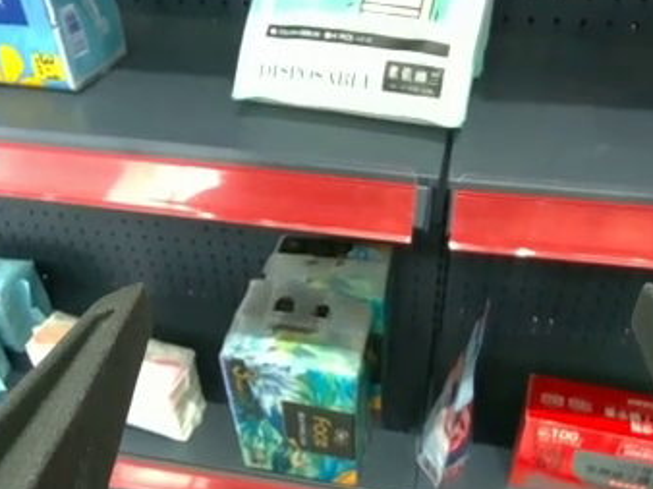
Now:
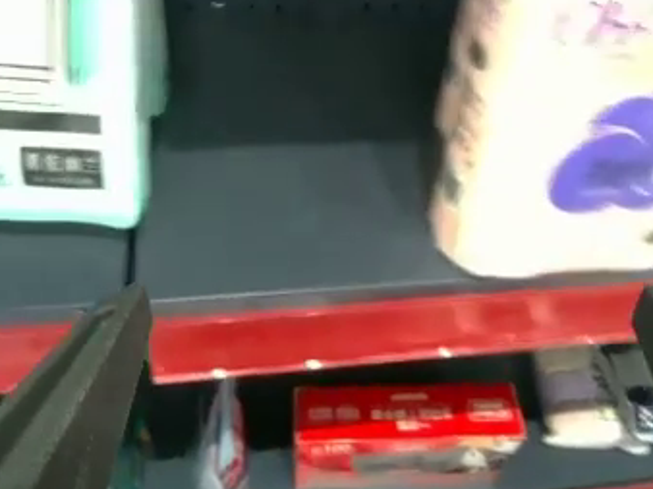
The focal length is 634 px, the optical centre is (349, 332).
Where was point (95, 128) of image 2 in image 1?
[443, 52]
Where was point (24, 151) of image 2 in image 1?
[388, 64]
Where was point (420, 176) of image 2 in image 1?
out of view
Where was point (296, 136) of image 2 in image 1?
[589, 102]
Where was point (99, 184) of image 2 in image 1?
[437, 94]
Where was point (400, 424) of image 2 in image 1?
[634, 425]
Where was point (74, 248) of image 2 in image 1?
[406, 141]
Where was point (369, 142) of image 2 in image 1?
out of view
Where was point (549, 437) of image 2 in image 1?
out of view
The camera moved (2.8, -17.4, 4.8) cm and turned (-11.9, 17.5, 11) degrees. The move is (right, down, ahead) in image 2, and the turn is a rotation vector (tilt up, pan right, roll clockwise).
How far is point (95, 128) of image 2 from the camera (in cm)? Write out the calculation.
In image 1: (443, 52)
Lens distortion: small
Corrected for the turn = (443, 52) rotated by (11.9, -17.5, -11) degrees = (170, -126)
Shift in y = -126 - 128 = -254 px
Pixels from centre = -126 - 332 = -458 px
Depth = (focal length · move down - pixels from centre · move ahead) / shift = (634 · (-17.4) - (-458) · 4.8) / (-254) = (-11031.6 - (-2198.4)) / (-254) = -8833.2 / (-254) = 34.8 cm
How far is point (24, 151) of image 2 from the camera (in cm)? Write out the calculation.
In image 1: (388, 64)
Lens distortion: small
Corrected for the turn = (388, 64) rotated by (11.9, -17.5, -11) degrees = (108, -109)
Shift in y = -109 - 151 = -260 px
Pixels from centre = -109 - 332 = -441 px
Depth = (focal length · move down - pixels from centre · move ahead) / shift = (634 · (-17.4) - (-441) · 4.8) / (-260) = (-11031.6 - (-2116.8)) / (-260) = -8914.8 / (-260) = 34.3 cm
